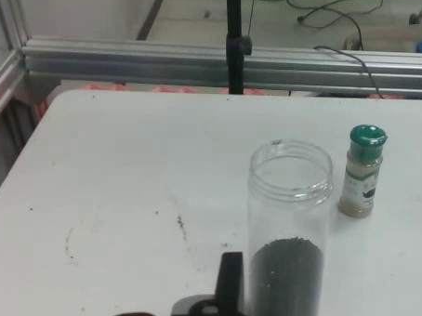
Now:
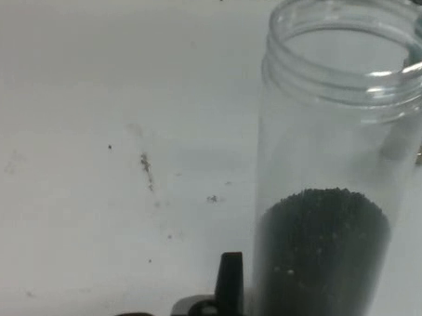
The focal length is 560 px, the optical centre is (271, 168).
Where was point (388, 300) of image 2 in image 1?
[333, 305]
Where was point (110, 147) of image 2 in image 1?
[157, 212]
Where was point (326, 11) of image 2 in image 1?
[278, 149]
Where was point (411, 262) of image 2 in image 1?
[349, 281]
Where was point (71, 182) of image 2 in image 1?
[134, 237]
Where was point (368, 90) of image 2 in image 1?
[295, 196]
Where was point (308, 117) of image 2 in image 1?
[269, 207]
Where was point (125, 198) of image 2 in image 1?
[169, 246]
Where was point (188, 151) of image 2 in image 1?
[207, 214]
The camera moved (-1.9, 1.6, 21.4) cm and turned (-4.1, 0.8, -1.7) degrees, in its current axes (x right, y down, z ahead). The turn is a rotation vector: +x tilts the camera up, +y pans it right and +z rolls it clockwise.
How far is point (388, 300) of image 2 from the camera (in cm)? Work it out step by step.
Same point in image 1: (333, 305)
Lens distortion: small
Without the rotation = (333, 305) rotated by (4.1, -0.8, 1.7) degrees = (321, 265)
Parallax in x = 321 - 388 = -67 px
Pixels from centre = 321 - 271 = 50 px
Depth = (focal length × move right - pixels from centre × move ahead) / parallax = (560 × (-1.9) - 50 × 21.4) / (-67) = (-1064 - 1070) / (-67) = -2134 / (-67) = 31.9 cm
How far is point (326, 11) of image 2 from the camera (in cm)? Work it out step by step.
Same point in image 1: (278, 149)
Lens distortion: small
Without the rotation = (278, 149) rotated by (4.1, -0.8, 1.7) degrees = (271, 109)
Parallax in y = 109 - 11 = 98 px
Pixels from centre = 109 - 168 = -59 px
Depth = (focal length × move down - pixels from centre × move ahead) / parallax = (560 × 1.6 - (-59) × 21.4) / 98 = (896 - (-1262.6)) / 98 = 2158.6 / 98 = 22.0 cm
